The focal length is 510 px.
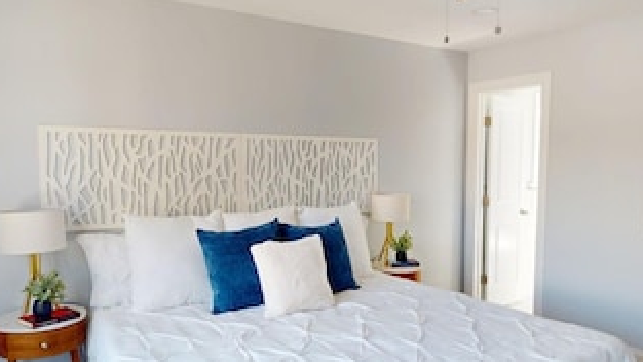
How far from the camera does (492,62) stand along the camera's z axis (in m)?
4.58

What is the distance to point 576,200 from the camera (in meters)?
3.94

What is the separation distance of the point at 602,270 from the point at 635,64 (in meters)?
1.47

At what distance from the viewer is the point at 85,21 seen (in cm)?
297

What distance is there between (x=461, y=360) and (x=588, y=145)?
257 centimetres

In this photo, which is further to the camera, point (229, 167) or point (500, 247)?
point (500, 247)

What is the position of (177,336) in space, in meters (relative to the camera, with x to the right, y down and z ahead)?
(-0.63, 0.68, 2.22)

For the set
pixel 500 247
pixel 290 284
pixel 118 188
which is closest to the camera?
pixel 290 284

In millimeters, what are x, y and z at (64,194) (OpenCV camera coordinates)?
(-1460, 81, 2908)

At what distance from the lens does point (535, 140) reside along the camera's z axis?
5.22m

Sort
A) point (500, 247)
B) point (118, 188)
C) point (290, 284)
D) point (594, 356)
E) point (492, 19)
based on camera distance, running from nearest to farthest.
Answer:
point (594, 356) → point (290, 284) → point (118, 188) → point (492, 19) → point (500, 247)

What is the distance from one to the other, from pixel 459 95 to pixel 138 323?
3.50 m

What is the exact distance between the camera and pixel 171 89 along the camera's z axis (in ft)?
10.7

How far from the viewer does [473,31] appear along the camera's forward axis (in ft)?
13.1

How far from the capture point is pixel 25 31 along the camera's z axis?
9.23 ft

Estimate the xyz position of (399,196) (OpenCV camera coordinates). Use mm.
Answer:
(609, 128, 4006)

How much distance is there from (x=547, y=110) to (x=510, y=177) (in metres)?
1.05

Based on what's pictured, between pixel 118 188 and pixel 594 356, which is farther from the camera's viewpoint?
pixel 118 188

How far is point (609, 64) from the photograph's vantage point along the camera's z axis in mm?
3716

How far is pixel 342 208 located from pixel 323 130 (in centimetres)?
74

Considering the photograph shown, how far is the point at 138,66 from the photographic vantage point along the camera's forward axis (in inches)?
124

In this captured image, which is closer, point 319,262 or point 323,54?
point 319,262

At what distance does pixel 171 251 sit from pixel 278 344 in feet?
3.01
